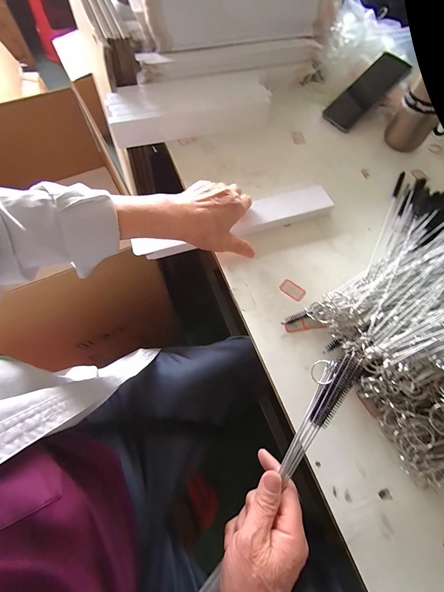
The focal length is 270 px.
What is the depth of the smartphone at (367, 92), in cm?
54.8
